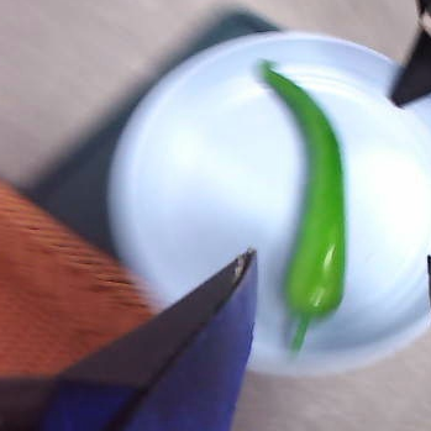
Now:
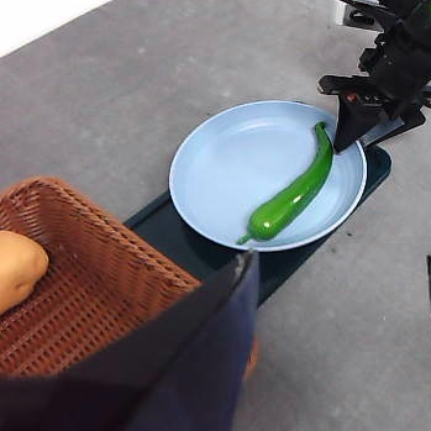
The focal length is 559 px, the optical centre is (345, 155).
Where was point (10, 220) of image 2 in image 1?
out of view
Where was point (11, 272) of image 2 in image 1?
out of view
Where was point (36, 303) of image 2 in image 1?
out of view
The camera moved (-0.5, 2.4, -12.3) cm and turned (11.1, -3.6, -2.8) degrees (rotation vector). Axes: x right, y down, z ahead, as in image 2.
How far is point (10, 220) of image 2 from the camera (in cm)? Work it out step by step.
In image 1: out of view, so can't triangulate
Estimated depth ~ 51.3 cm
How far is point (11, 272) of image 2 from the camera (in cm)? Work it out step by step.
In image 1: out of view, so can't triangulate
Estimated depth ~ 46.0 cm
